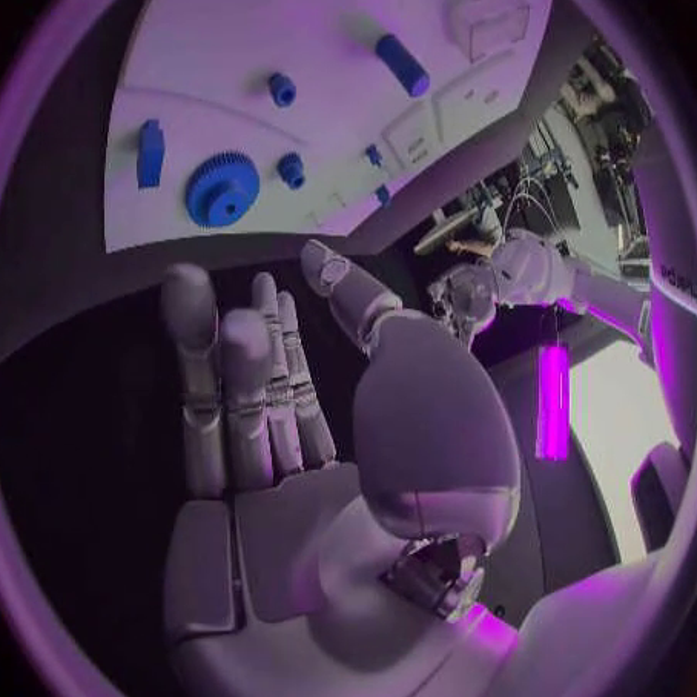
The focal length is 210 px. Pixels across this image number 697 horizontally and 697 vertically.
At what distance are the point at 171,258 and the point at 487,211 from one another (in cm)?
173.4

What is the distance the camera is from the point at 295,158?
145mm

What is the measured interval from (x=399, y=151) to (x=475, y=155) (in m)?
0.264

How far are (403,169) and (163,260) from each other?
33.2 cm

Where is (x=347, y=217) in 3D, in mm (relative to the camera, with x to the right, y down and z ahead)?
(0, -184, 333)

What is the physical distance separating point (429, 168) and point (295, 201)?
251 millimetres

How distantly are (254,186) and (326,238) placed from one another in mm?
241

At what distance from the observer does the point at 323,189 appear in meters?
0.219

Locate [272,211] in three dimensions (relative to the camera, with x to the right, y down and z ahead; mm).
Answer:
(-83, -122, 199)

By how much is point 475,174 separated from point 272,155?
0.558 meters

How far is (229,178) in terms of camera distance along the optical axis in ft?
0.374

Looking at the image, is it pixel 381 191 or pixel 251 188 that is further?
pixel 381 191

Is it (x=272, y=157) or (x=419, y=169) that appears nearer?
(x=272, y=157)

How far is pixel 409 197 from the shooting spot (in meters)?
0.389

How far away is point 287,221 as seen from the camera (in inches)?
9.30

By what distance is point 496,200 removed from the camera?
3.454ft

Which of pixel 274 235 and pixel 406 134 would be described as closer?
pixel 406 134

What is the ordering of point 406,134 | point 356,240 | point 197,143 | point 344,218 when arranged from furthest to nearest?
point 356,240 → point 344,218 → point 406,134 → point 197,143

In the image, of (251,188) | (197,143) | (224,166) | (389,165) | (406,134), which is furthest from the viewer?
(389,165)

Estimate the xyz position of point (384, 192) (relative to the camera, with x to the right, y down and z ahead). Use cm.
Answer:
(5.8, -19.5, 28.6)

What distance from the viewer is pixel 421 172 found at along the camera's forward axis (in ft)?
1.001

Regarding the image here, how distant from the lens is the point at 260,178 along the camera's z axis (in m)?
0.147

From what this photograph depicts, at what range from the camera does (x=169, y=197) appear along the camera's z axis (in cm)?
9.8
